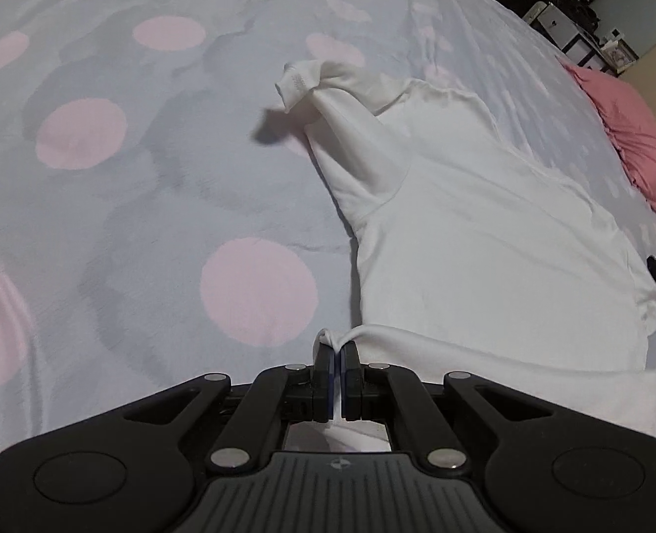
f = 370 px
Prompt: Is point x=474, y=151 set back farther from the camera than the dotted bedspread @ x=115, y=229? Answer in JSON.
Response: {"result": true}

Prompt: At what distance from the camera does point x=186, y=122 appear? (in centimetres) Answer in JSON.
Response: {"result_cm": 25.6}

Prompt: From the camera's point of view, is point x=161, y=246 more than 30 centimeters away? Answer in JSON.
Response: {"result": false}

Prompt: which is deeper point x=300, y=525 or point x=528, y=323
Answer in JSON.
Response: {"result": "point x=528, y=323"}

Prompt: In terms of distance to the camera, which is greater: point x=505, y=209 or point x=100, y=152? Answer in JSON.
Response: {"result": "point x=505, y=209"}

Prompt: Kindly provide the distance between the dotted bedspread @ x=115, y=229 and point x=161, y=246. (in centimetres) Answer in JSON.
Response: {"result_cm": 3.3}

